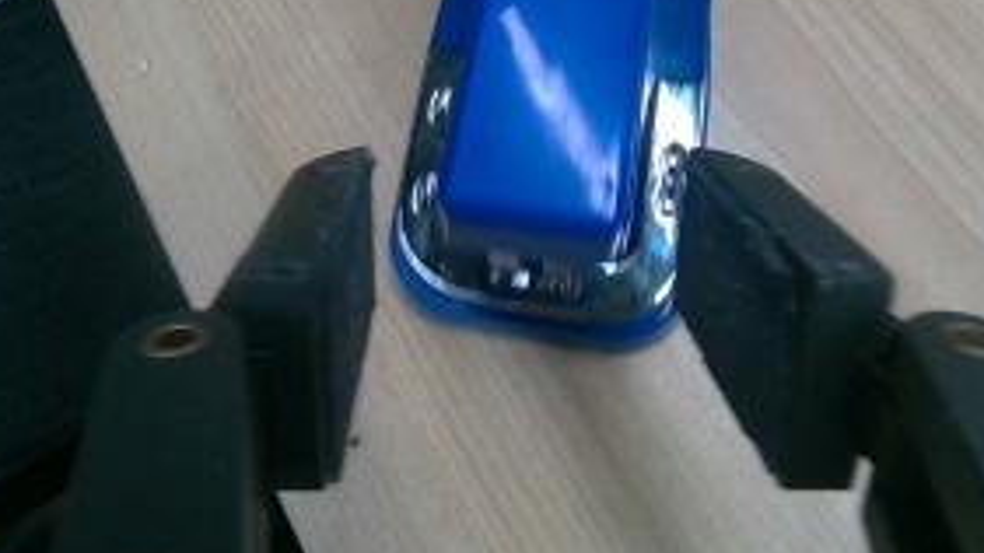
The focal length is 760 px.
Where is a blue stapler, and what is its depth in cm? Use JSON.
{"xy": [558, 117], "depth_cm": 12.7}
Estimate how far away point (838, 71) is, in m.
0.157
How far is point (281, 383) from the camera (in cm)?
7.3
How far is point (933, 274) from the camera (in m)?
0.143
